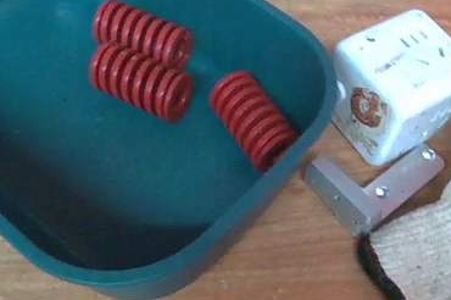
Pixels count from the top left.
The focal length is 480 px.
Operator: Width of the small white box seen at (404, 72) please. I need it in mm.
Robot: 75 mm or so.
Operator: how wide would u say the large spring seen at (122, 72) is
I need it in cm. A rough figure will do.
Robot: roughly 3 cm
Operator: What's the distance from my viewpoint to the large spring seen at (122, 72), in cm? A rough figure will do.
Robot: Roughly 26 cm from the viewpoint.
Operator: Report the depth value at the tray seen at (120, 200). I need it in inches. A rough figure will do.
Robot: Maybe 10 in.
